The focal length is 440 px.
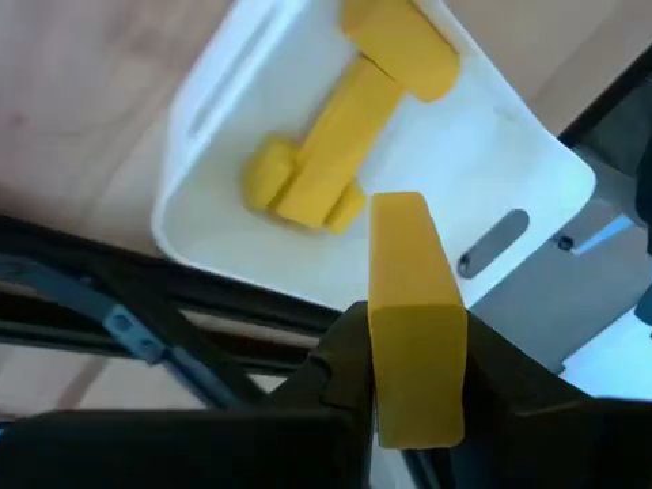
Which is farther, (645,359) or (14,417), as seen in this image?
(645,359)

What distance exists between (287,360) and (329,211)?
0.175m

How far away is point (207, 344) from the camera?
25.3 centimetres

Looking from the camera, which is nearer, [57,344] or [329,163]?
[329,163]

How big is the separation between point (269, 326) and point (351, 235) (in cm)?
11.8

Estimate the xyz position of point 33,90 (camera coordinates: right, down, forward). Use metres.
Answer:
(-0.126, -0.067, 0.202)

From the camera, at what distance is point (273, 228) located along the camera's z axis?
9.55 inches

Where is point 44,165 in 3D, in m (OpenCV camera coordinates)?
(-0.136, -0.038, 0.225)

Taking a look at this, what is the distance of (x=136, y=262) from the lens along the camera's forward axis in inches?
10.68

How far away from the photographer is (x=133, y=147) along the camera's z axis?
231 mm

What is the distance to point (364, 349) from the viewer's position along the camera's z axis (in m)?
0.079

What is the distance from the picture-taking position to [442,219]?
30.1 cm

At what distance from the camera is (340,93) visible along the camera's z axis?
0.225 m

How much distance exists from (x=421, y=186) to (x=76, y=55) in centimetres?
20.2

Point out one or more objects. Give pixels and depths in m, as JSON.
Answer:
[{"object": "yellow block", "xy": [413, 319], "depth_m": 0.068}]

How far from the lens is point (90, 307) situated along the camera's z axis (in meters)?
0.245

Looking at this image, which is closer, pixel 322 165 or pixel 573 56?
pixel 322 165

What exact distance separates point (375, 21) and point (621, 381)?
2584 millimetres
